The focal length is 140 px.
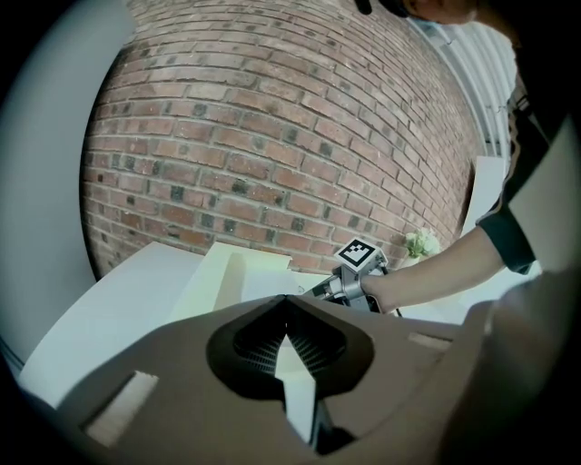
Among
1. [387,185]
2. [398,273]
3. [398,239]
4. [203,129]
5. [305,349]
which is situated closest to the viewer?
[305,349]

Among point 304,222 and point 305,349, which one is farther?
point 304,222

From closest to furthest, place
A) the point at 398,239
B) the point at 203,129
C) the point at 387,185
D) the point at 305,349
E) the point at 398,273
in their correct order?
the point at 305,349, the point at 398,273, the point at 203,129, the point at 387,185, the point at 398,239

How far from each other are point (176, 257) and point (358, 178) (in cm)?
61.8

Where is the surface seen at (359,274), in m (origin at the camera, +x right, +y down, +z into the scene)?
(0.119, 0.074, 0.210)

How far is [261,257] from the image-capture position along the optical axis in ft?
1.359

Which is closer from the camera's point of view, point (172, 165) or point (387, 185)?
point (172, 165)

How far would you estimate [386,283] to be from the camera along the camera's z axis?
191mm

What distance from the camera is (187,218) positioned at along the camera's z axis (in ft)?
1.129

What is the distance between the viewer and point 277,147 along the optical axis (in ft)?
1.090

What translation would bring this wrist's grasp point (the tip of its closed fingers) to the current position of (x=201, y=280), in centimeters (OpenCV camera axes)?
(-17.9, 4.2, 12.1)

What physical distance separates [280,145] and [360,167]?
26.4cm

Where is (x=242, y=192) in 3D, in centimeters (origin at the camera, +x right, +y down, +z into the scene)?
(-12.6, -10.4, 35.6)

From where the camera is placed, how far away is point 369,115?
337 mm

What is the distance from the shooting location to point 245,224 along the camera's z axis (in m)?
0.386

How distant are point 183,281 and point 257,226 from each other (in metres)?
0.253

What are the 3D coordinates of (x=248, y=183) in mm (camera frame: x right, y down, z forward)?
(-110, -128, 351)

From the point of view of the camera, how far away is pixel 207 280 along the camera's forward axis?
23.8 cm

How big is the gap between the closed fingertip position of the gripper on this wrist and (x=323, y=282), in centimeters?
15.3

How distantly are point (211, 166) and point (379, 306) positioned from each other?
483 millimetres

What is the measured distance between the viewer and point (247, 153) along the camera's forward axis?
32.4 centimetres

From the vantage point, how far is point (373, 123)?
13.73 inches

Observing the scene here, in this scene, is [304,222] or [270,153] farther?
[304,222]

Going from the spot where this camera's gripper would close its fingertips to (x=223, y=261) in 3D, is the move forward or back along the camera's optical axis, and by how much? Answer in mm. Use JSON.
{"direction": "forward", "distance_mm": 206}

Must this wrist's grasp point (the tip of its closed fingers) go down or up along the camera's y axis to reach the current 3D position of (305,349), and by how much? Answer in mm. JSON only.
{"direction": "down", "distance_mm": 32}

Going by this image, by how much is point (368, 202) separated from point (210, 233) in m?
0.530

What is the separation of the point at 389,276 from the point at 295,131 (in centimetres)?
40.3
